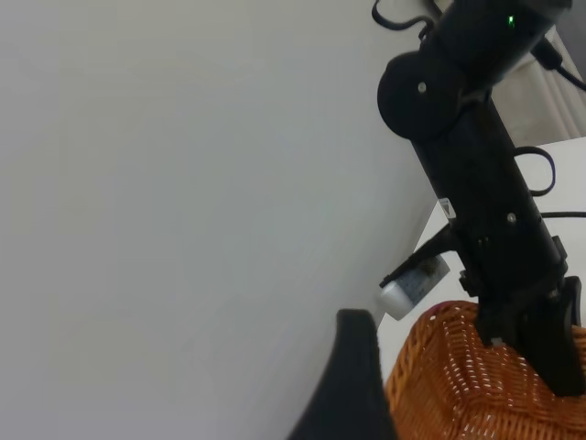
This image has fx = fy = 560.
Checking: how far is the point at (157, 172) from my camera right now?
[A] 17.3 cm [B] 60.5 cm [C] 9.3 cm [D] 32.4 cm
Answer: B
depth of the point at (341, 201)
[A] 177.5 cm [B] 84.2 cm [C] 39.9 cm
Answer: B
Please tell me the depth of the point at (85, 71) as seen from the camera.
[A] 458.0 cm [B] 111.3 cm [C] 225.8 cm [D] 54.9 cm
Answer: D
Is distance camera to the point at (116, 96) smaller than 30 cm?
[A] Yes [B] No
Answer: B
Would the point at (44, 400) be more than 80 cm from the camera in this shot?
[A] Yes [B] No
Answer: B
